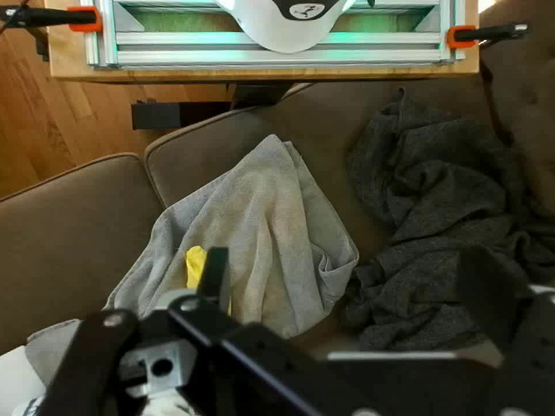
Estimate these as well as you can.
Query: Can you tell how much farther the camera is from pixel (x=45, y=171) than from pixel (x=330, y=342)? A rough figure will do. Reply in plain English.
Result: 30 cm behind.
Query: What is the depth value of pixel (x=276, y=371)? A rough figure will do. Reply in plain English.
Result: Roughly 8 cm.
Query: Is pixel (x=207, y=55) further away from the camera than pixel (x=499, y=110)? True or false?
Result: false
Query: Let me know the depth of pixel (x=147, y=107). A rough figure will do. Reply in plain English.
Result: 119 cm from the camera.
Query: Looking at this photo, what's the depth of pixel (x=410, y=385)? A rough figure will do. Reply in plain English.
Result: Looks like 9 cm.
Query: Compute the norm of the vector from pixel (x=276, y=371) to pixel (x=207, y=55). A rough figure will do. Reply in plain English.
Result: roughly 54 cm
